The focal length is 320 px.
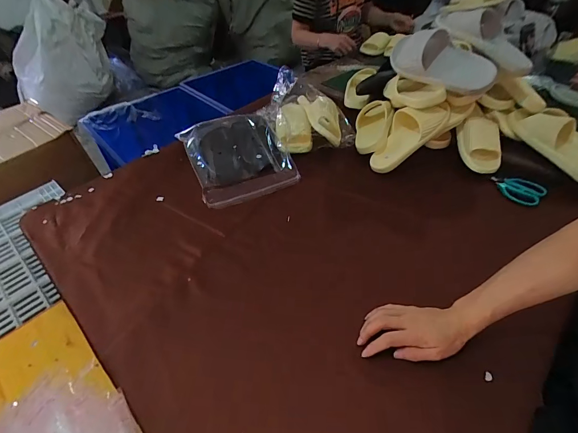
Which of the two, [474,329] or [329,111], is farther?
[329,111]

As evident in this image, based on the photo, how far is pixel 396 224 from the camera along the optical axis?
729 millimetres

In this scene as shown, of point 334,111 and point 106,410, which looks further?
point 334,111

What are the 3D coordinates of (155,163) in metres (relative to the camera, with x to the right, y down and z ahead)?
(-0.380, -0.151, 0.909)

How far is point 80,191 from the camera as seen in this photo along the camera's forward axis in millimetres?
829

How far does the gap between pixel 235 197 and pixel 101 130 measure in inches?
39.46

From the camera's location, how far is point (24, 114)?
119.9cm

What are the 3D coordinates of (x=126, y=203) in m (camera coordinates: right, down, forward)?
(-0.390, -0.032, 0.765)

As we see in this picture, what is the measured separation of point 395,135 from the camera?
2.676ft

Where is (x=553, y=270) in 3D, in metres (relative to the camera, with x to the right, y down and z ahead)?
(0.329, 0.067, 0.397)

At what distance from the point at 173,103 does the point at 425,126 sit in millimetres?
1225

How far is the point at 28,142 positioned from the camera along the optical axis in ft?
3.501

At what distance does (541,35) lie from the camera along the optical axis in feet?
4.195

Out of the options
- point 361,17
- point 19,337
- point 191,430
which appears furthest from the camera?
point 361,17

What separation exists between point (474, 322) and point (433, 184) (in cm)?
41.9

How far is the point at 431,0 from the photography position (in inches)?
63.73

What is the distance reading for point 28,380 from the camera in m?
0.528

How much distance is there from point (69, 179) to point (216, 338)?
0.898 metres

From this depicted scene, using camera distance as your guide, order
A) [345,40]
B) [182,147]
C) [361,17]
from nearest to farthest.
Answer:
[182,147] < [345,40] < [361,17]

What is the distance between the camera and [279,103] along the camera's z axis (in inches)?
40.64

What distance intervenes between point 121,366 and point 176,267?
0.187 meters

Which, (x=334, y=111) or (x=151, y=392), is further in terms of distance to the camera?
(x=334, y=111)

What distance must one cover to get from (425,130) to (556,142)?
319 millimetres
